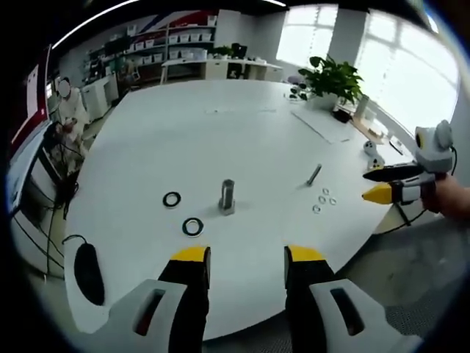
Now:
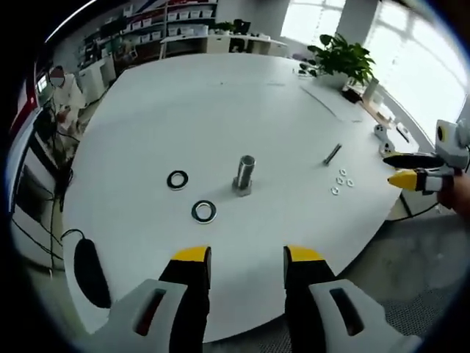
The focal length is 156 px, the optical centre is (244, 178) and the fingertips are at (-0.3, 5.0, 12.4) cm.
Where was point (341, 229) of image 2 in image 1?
[323, 244]
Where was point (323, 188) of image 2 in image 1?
[306, 207]
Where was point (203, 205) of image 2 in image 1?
[192, 221]
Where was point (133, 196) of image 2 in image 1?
[132, 212]
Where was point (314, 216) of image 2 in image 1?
[296, 233]
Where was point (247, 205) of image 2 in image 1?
[232, 223]
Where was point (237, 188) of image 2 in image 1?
[222, 208]
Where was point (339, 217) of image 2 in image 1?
[321, 233]
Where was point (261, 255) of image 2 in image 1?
[247, 268]
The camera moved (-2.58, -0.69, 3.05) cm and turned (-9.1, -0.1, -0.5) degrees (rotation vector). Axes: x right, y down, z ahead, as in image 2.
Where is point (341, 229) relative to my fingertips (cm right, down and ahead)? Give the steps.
Match in image 1: (323, 244)
Lens distortion: too large to triangulate
Depth ~ 22.6 cm
Right of the camera ~ 17.0 cm
Down from the camera ~ 9.0 cm
Offset = (right, down, depth) - fingertips = (17.0, 9.0, 22.6) - (-0.3, 5.0, 12.4) = (17.3, 4.0, 10.2) cm
Between the fingers? no
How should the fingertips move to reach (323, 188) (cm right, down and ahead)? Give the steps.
Match in image 1: (306, 207)
Lens distortion: too large to triangulate
Depth ~ 26.8 cm
Right of the camera ~ 14.9 cm
Down from the camera ~ 1.9 cm
Offset = (right, down, depth) - fingertips = (14.9, 1.9, 26.8) - (-0.3, 5.0, 12.4) = (15.2, -3.1, 14.4) cm
Between the fingers? no
